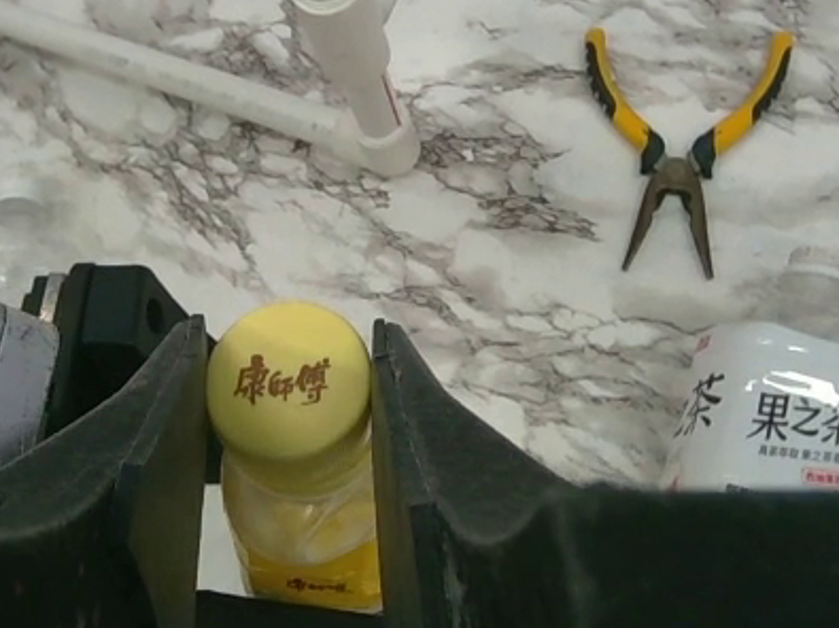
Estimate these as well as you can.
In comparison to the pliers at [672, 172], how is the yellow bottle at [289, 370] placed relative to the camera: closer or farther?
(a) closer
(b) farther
a
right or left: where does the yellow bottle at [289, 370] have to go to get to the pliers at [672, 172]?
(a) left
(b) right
b
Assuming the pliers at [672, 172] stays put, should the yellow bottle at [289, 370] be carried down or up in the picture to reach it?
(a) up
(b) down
a
